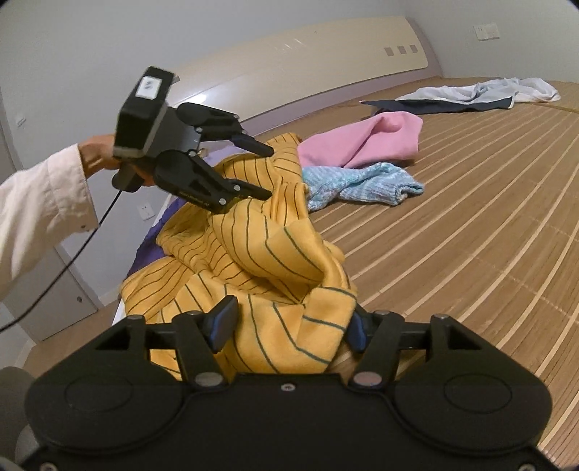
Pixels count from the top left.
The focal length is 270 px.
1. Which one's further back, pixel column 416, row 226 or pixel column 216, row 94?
pixel column 216, row 94
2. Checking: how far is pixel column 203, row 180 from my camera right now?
27.9 cm
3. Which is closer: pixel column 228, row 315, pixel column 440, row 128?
pixel column 228, row 315
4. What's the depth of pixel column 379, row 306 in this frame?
16.2 cm
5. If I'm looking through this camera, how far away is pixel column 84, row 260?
123.2 cm
